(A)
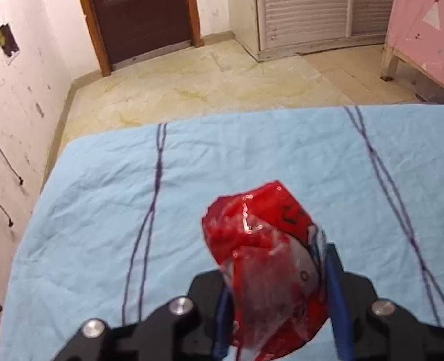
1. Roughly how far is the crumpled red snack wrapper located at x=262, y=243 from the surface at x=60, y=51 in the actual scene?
2.592m
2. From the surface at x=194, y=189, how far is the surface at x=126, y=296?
0.105m
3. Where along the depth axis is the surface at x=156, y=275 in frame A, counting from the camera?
0.202m
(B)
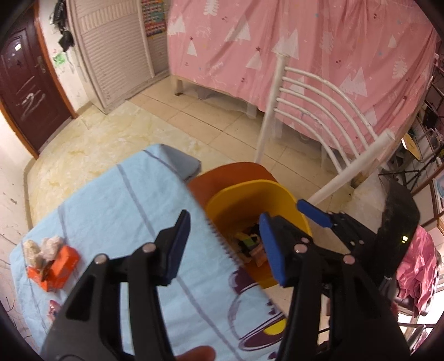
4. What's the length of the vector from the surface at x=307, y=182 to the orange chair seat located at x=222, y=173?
0.773m
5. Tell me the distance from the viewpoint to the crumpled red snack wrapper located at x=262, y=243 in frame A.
0.091m
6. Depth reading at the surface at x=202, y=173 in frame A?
0.262m
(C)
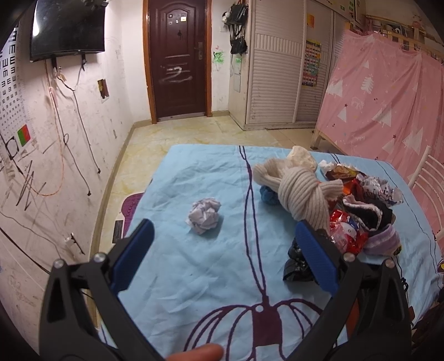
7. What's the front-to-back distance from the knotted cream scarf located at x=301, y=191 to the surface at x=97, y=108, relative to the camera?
0.885m
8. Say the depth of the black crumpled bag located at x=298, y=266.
0.126m
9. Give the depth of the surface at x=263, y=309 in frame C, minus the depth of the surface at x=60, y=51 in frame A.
-1.893m
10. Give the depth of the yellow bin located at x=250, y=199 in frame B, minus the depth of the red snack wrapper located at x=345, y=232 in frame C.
0.288m
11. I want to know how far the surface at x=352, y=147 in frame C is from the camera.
1.277m
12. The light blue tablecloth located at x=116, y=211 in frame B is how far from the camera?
0.224m
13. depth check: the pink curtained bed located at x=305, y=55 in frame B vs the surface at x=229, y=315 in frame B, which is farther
The pink curtained bed located at x=305, y=55 in frame B
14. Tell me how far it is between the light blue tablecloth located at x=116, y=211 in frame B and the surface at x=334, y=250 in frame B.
1.133m
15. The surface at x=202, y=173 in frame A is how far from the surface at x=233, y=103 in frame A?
1.483m
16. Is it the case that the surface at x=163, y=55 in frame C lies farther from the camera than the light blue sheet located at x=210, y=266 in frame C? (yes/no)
Yes
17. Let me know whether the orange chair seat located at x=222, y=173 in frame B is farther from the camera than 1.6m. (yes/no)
No
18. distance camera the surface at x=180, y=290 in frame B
0.171m
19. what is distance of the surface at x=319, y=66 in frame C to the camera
1.768m
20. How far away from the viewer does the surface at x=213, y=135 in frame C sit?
1.999m
